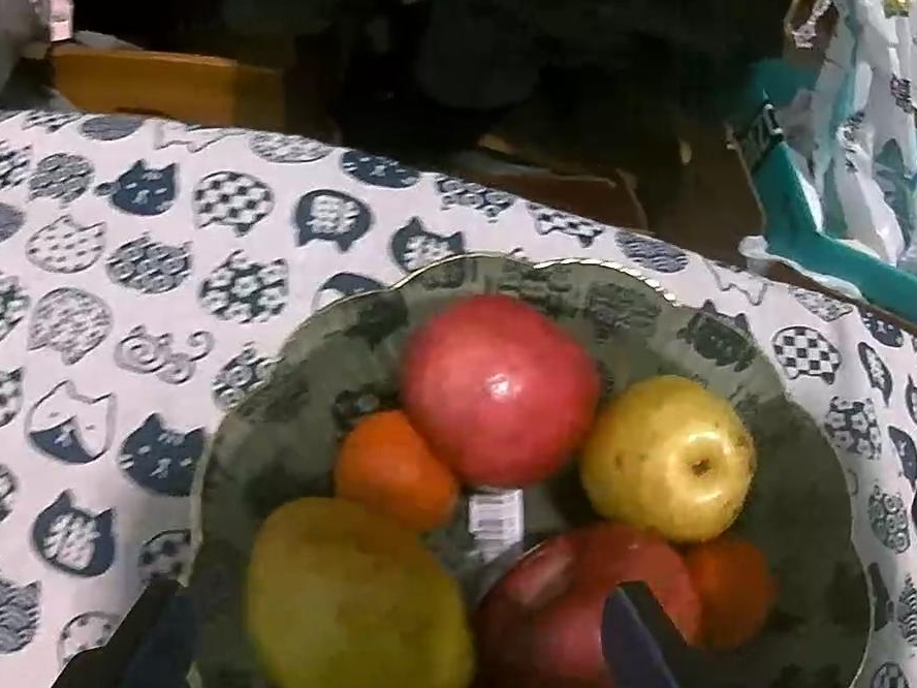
Input: Is it accurate to tell a viewer of this photo that the yellow-green fruit at (358, 615) sits on the left side of the yellow apple at (668, 460)?
Output: yes
Input: Scanning this photo from top to bottom, which of the yellow-green fruit at (358, 615) or the yellow apple at (668, 460) do you reach last?
Output: the yellow-green fruit
Input: Suppose the yellow apple at (668, 460) gets packed so it sits right over the yellow-green fruit at (358, 615). In the photo, does the yellow apple at (668, 460) move right or left?
Output: left
Input: Reading the image from its top edge downward, does the large red fruit at (498, 387) come after the red apple at (555, 630)?
Output: no
